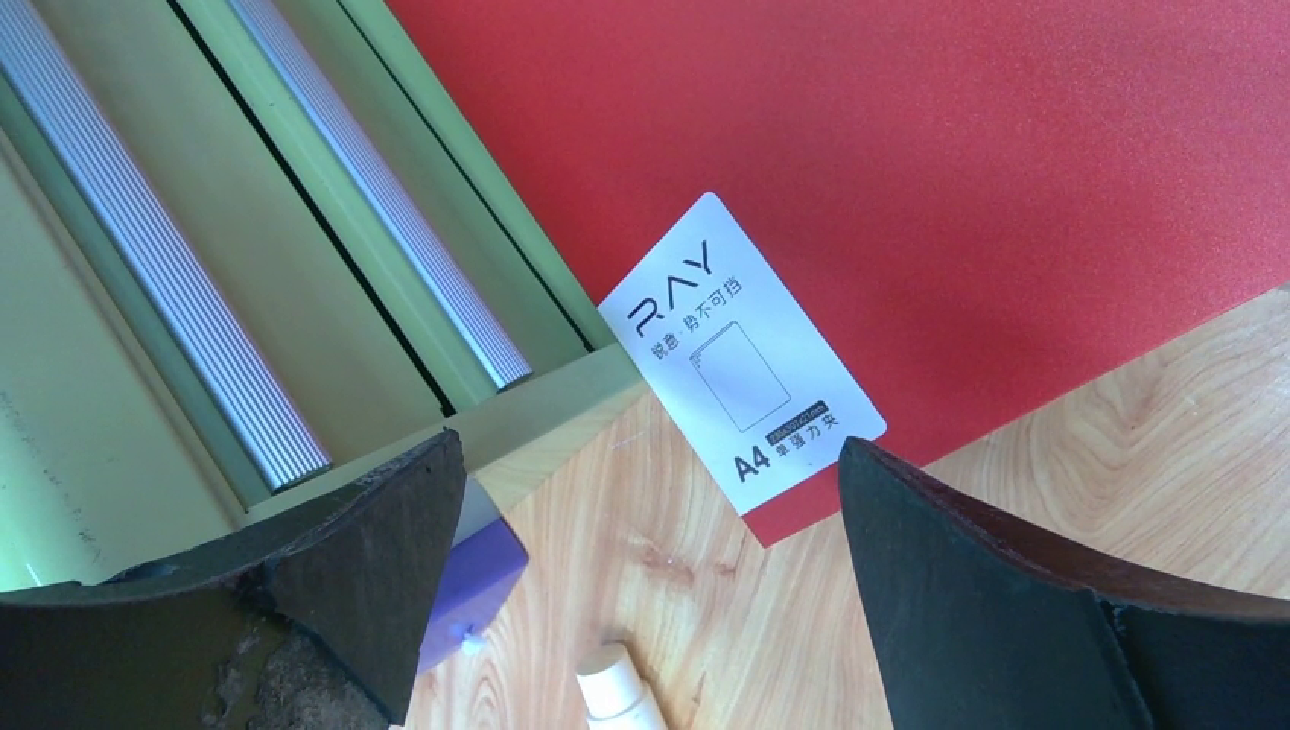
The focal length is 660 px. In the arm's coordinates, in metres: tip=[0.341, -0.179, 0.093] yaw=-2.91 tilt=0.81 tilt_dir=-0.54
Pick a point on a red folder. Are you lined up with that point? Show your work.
Red folder: pixel (997, 168)
Going straight down, the gripper lands at: (756, 384)
Gap right in the picture: about 0.051 m
Gap up in the picture: about 0.062 m
Picture right, in the arm's axes = (cos(yaw), sin(yaw)) = (cos(-2.91), sin(-2.91)) = (-0.973, -0.230)
Picture up, in the arm's axes = (-sin(yaw), cos(yaw)) = (0.230, -0.973)
Move = gap right * picture right + gap up * picture up = 0.051 * (-0.973, -0.230) + 0.062 * (0.230, -0.973) = (-0.035, -0.072) m
New position = tip + move = (0.341, -0.179) + (-0.035, -0.072) = (0.306, -0.251) m
Distance to move = sqrt((-0.035)^2 + (-0.072)^2) = 0.080 m
Lined up (within 0.02 m)? 0.080 >= 0.02, so no
